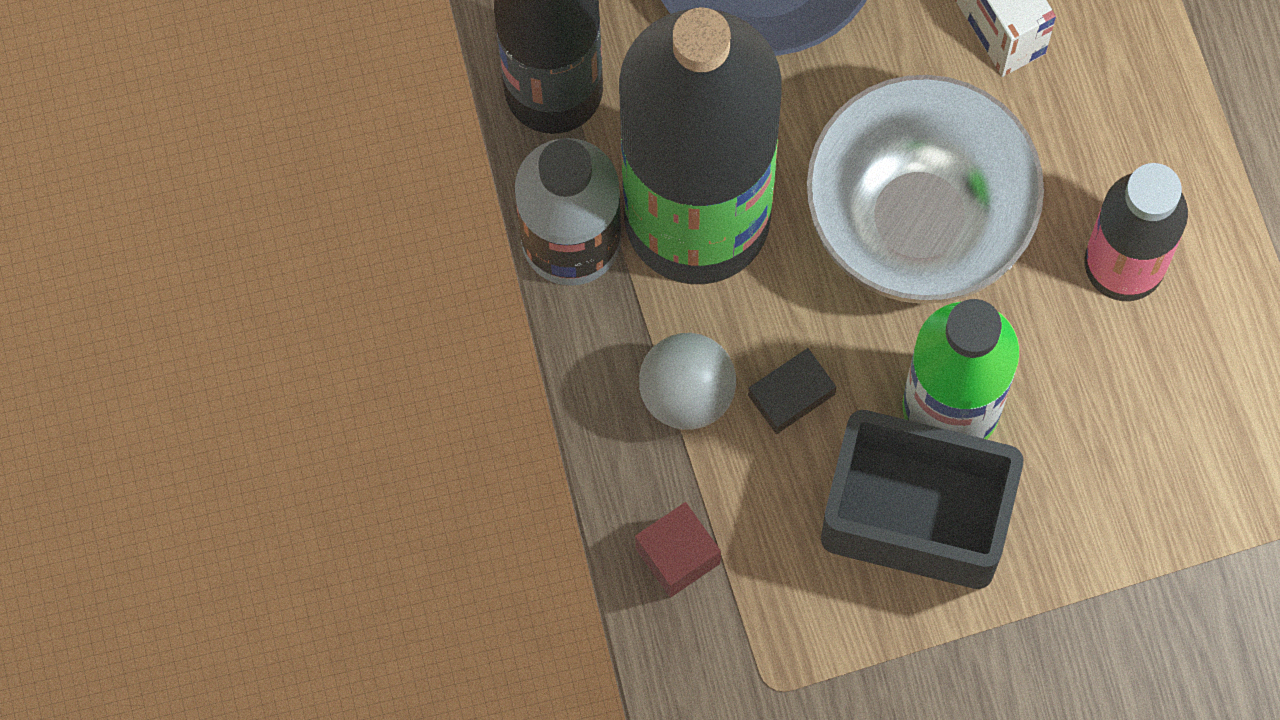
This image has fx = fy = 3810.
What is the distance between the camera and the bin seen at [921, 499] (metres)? 2.23 metres
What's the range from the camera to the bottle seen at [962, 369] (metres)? 2.10 metres
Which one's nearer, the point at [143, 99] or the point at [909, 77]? The point at [909, 77]
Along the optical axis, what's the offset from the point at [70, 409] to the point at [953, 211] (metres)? -0.87 metres
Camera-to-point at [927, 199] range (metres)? 2.28 metres
